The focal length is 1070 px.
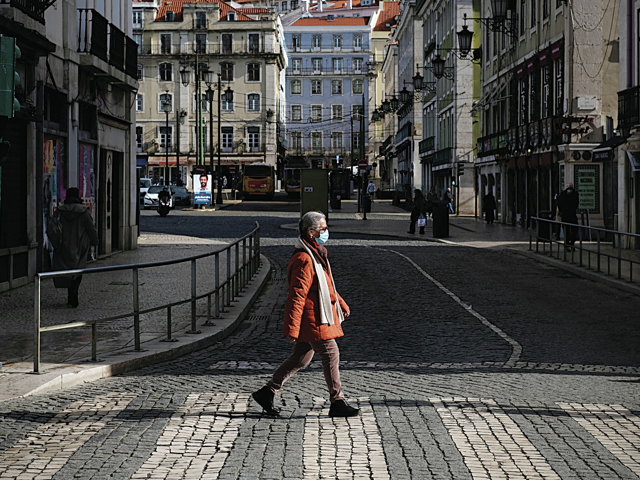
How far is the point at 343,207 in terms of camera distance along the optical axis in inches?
2727

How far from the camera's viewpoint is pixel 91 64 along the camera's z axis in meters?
21.2

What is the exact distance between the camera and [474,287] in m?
18.6

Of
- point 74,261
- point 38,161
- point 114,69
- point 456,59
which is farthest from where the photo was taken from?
point 456,59

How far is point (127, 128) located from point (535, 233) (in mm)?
11106

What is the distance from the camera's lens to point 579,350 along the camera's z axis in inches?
454

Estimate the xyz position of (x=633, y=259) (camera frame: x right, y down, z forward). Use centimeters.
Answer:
(555, 35, 1894)

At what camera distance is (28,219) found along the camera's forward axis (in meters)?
17.9

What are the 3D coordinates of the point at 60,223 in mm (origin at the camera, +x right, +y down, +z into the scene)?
(-3554, -223, 14630)

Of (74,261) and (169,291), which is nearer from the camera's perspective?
(169,291)

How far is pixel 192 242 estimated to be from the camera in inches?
1192

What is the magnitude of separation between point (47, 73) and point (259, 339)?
882 centimetres

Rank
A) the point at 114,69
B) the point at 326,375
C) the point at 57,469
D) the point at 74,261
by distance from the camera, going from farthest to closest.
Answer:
the point at 114,69
the point at 74,261
the point at 326,375
the point at 57,469

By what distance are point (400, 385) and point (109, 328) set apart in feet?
9.75

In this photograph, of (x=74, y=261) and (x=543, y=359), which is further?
(x=74, y=261)

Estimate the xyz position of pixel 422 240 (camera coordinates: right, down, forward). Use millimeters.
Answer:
(3168, 29, 33010)

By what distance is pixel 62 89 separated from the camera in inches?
789

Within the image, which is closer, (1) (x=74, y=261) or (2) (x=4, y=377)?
(2) (x=4, y=377)

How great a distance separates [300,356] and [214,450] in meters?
1.44

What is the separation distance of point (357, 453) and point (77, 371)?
3.59 metres

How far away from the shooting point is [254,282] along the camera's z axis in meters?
18.0

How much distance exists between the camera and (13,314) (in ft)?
44.0

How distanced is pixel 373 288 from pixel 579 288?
379 cm
